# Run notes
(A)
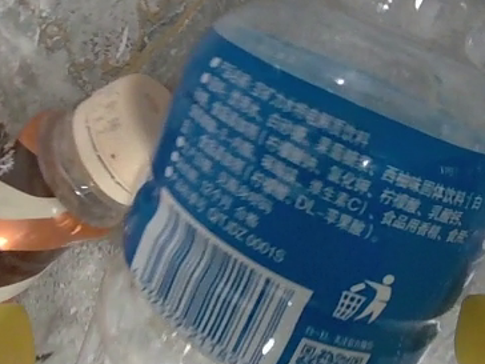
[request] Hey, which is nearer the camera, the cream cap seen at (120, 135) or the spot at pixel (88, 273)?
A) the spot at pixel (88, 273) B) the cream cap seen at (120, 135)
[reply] B)
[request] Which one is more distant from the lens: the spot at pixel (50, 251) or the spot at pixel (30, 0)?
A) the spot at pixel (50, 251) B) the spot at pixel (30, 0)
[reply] B)
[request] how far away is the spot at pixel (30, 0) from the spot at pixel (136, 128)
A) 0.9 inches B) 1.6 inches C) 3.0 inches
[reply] C)
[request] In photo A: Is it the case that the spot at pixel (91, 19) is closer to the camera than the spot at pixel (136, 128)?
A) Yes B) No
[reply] B)
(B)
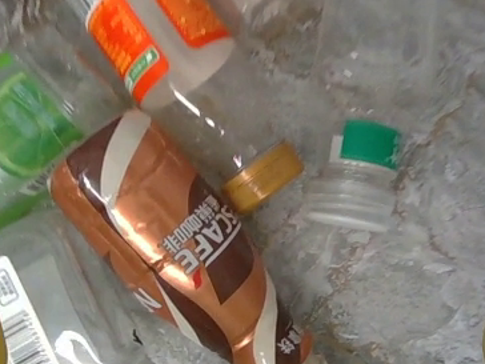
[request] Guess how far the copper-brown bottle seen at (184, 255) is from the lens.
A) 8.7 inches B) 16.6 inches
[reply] A)
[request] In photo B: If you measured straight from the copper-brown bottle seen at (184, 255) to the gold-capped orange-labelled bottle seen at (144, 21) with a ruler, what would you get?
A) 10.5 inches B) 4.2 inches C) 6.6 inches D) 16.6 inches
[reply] B)
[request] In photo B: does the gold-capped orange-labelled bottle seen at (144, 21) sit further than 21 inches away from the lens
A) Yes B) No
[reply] B)
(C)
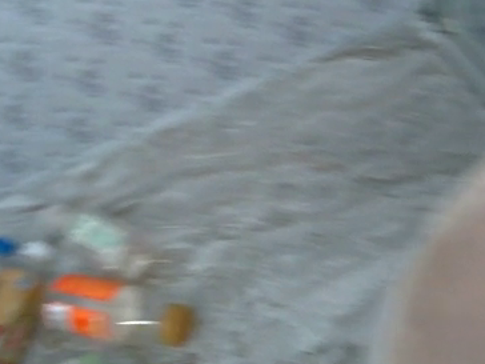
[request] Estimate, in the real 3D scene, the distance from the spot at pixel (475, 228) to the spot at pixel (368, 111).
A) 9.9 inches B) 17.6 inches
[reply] B)
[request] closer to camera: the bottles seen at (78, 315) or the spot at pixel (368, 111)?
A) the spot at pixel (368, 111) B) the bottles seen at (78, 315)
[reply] B)
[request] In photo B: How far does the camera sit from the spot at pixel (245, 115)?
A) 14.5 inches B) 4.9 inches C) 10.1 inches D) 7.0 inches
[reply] C)
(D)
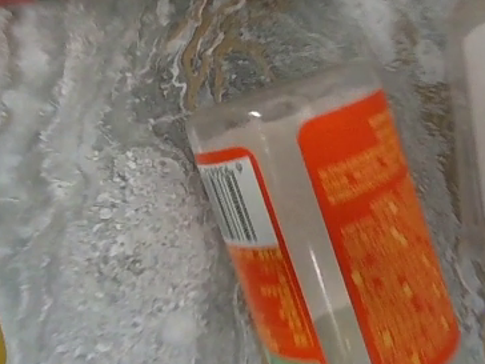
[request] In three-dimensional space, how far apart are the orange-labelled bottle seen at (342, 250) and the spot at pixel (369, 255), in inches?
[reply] 0.3 inches
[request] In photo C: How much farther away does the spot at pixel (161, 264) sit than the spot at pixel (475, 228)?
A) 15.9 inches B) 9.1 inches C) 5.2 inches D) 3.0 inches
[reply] A)
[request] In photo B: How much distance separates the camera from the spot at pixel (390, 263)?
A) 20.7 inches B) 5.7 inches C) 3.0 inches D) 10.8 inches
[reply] D)
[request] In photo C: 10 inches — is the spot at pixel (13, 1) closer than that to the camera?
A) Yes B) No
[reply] B)
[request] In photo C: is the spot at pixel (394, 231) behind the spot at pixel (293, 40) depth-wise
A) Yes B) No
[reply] B)
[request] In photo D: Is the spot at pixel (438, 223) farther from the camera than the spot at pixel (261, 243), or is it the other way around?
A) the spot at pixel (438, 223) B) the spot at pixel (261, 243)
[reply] A)
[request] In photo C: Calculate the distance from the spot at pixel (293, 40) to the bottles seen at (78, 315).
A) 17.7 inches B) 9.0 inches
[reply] A)
